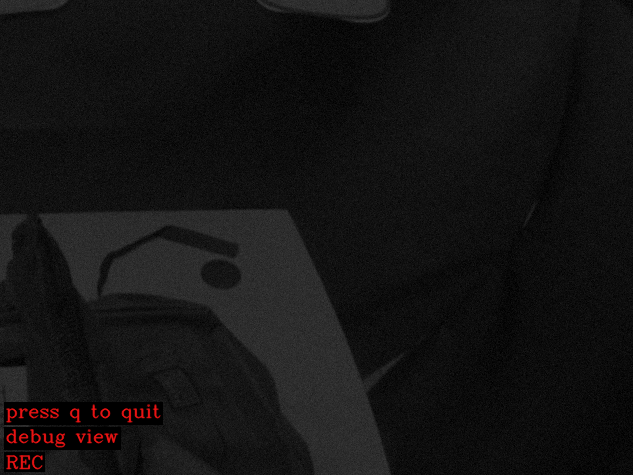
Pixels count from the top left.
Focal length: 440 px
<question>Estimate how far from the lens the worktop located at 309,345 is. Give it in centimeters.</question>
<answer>Approximately 55.3 cm</answer>
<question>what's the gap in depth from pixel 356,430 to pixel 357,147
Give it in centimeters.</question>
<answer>Approximately 19.8 cm</answer>
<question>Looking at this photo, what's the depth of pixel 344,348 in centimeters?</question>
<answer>Approximately 56.5 cm</answer>
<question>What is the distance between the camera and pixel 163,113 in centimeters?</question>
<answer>Approximately 54.9 cm</answer>
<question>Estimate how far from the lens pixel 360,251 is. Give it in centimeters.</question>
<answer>Approximately 79.7 cm</answer>
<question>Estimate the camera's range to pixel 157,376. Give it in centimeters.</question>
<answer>Approximately 40.3 cm</answer>
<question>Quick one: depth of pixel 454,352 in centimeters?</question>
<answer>Approximately 83.3 cm</answer>
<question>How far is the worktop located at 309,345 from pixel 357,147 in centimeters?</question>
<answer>Approximately 33.5 cm</answer>
